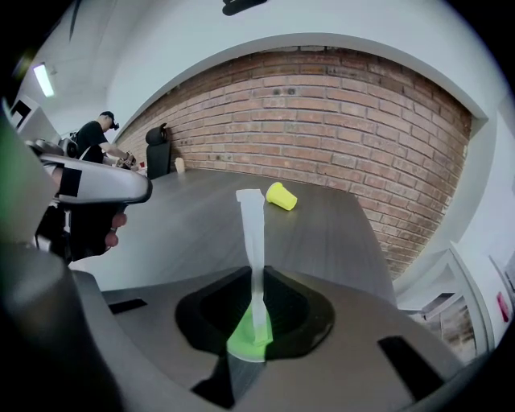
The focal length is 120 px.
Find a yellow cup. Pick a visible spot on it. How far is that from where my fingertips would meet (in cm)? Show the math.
Where the fingertips would meet: at (250, 264), depth ≈ 10.7 cm
Yellow cup: at (280, 196), depth ≈ 35.3 cm
Forward = object depth - fingertip depth = 35.3 - 10.7 = 24.6 cm
Right of the fingertips ≈ 7.4 cm
Down from the fingertips ≈ -8.4 cm
Distance = sqrt(forward^2 + right^2 + down^2) = sqrt(24.6^2 + 7.4^2 + (-8.4)^2) = 27.0 cm
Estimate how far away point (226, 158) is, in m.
0.716
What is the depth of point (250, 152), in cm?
63.5
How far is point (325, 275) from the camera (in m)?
0.184
